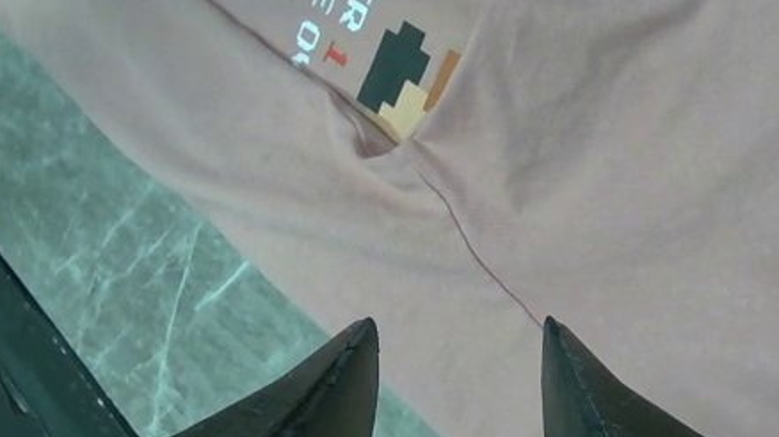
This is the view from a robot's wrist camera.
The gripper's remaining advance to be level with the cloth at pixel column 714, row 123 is 9.9 cm.
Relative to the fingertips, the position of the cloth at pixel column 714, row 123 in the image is higher.
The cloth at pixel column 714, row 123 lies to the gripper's right.
